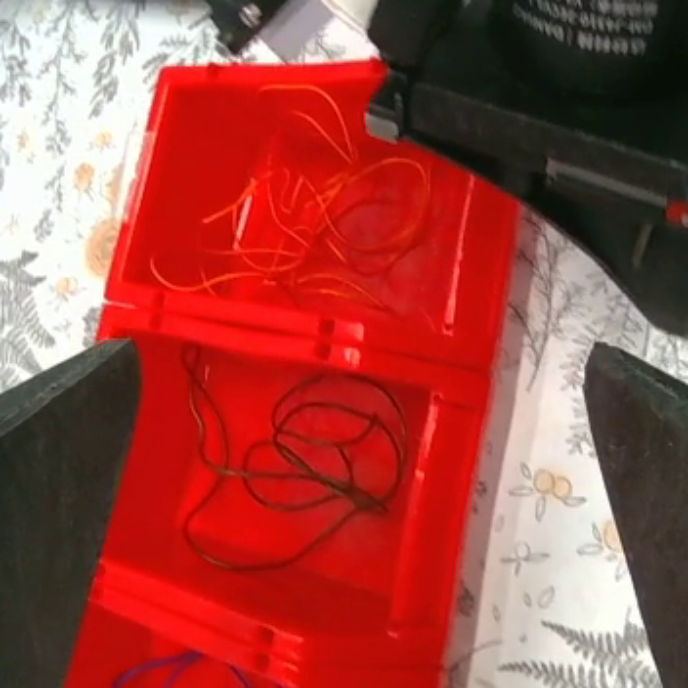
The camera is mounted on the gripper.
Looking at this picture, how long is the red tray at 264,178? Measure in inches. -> 7.1
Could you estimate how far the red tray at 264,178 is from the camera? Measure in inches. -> 17.0
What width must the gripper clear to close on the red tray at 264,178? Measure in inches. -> 4.6
